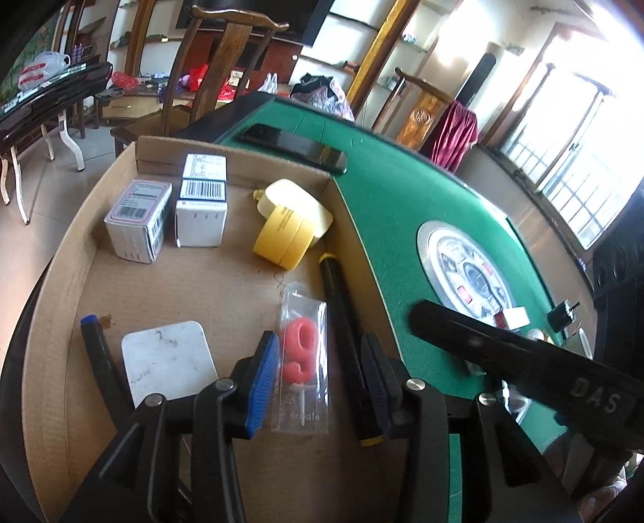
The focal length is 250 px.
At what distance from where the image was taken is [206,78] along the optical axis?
21.57 inches

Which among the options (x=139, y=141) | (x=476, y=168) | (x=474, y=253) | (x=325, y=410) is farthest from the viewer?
(x=476, y=168)

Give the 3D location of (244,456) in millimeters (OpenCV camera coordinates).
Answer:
(-39, 95, 98)

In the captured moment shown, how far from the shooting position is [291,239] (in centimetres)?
15.6

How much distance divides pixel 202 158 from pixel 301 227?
4.09 inches

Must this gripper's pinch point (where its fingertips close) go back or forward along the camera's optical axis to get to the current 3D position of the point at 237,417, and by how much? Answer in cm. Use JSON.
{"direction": "back", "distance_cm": 6.4}

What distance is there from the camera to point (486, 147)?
4.970ft

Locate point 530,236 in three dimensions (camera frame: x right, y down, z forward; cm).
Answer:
(126.6, -21.4, 108.1)

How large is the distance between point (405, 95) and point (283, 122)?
146.3cm

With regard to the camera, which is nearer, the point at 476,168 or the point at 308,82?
the point at 308,82

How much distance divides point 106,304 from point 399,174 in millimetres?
465

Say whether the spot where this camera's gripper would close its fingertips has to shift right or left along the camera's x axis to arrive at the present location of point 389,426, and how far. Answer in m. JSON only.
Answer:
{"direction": "right", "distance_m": 0.022}

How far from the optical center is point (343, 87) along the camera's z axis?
163.9 centimetres

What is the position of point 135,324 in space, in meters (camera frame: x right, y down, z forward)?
(-0.106, 0.031, 0.112)

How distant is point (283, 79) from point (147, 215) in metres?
2.13

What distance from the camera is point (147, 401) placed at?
0.204 ft

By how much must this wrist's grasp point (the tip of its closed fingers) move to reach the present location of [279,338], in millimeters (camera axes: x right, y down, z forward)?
(-23, 4, 10)

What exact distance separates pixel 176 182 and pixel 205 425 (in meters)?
0.20

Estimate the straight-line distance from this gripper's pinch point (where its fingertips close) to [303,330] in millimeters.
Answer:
18

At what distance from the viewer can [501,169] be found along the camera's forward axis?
134.2 centimetres

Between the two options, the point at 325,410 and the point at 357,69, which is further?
the point at 357,69

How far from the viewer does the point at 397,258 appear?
257 millimetres

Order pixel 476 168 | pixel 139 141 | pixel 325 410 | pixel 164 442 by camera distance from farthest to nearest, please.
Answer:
1. pixel 476 168
2. pixel 139 141
3. pixel 325 410
4. pixel 164 442

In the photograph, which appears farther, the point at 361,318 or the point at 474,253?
the point at 474,253

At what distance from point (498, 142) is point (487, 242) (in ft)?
6.12

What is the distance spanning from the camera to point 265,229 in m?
0.15

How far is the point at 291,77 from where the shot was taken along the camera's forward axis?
1.56 m
